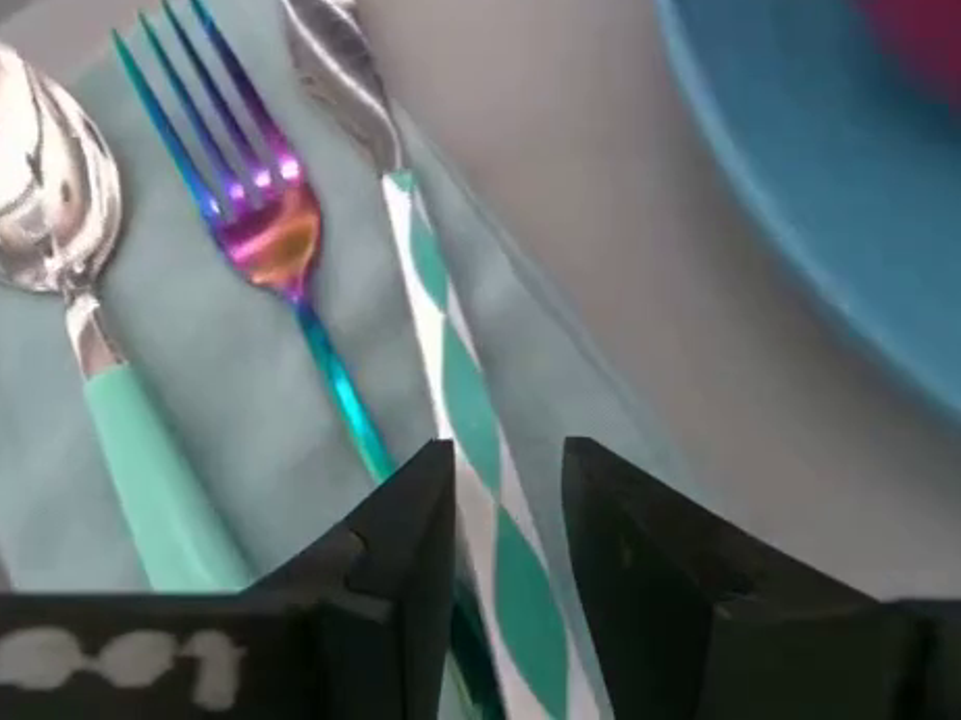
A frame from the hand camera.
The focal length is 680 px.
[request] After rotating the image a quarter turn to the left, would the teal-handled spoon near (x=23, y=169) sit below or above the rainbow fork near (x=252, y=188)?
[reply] below
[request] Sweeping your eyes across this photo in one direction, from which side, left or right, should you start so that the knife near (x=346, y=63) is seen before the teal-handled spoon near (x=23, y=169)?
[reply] right
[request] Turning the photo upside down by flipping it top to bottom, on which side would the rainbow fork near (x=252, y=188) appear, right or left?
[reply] left
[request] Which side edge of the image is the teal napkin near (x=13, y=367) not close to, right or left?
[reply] right
